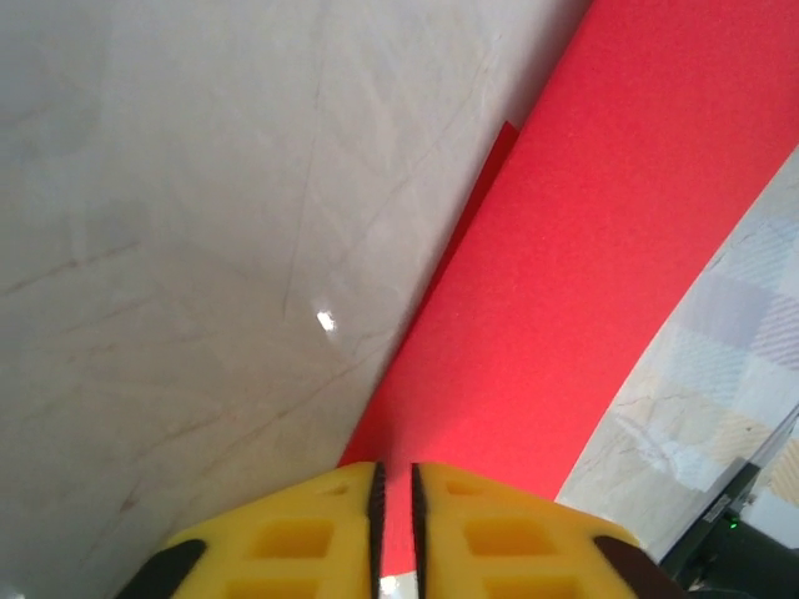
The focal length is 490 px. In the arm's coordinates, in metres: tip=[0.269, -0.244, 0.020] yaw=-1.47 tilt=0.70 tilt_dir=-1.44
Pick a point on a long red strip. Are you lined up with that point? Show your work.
Long red strip: at (662, 125)
Spot straight below the gripper: (388, 479)
Error right in the image ≈ 0.074 m
Error up in the image ≈ 0.061 m
Image right, in the arm's axes = (cos(yaw), sin(yaw)) = (cos(-1.47), sin(-1.47)) = (0.101, -0.995)
Image up, in the arm's axes = (-sin(yaw), cos(yaw)) = (0.995, 0.101)
Move = error right × image right + error up × image up = 0.074 × (0.101, -0.995) + 0.061 × (0.995, 0.101) = (0.068, -0.067) m
Target = tip + move = (0.269, -0.244) + (0.068, -0.067) = (0.337, -0.311) m
Distance to move = √(0.068² + (-0.067)²) = 0.095 m
Lined up (within 0.02 m)? 0.095 ≥ 0.02, so no
